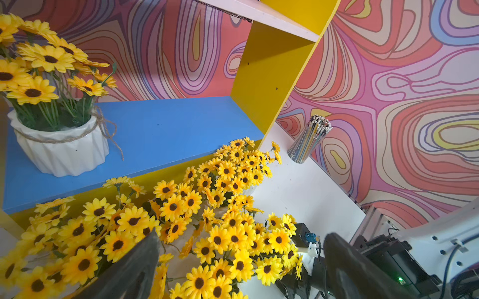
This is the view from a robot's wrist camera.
To centre the white pot seen at column 72, row 158 by trimming the frame, which side should I trim, left or right?
right
Suppose the white pot seen at column 72, row 158 gets flicked horizontally so it crosses the whole picture before leaving. Does it go right or left?
right
